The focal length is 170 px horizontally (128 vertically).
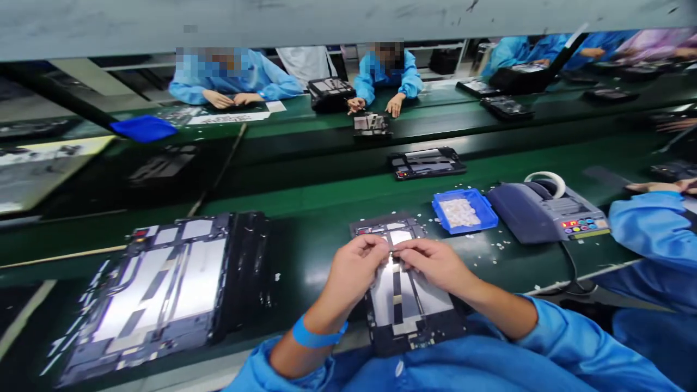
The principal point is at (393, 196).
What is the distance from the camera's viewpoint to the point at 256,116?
83.4 centimetres

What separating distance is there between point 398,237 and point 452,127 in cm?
68.6

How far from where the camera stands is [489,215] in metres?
0.440

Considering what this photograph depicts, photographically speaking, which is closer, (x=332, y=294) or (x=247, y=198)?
(x=332, y=294)

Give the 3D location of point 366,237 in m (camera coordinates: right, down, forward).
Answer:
(-0.043, 0.087, 0.274)

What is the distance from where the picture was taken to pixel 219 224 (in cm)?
31.1

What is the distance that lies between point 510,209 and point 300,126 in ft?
3.149

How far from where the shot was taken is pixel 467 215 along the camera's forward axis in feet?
1.560

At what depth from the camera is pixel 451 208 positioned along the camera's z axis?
486mm

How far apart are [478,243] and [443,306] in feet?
0.698

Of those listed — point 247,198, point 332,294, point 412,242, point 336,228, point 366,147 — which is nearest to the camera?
point 332,294

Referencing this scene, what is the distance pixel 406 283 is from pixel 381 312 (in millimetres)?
70

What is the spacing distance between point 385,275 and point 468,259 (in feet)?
0.687

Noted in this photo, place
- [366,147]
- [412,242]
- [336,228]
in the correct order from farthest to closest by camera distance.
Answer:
[366,147]
[336,228]
[412,242]

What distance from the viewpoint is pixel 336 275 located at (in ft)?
0.773

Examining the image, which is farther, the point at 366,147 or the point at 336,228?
the point at 366,147

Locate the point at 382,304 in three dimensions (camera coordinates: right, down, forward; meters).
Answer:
(-0.019, 0.247, 0.299)

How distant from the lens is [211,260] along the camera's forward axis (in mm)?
277

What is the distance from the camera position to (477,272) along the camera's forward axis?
39.4 centimetres

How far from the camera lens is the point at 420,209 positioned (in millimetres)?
496

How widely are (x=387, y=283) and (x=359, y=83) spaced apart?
1.090 meters

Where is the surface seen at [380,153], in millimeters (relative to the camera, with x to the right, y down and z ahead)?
(-63, -261, 799)
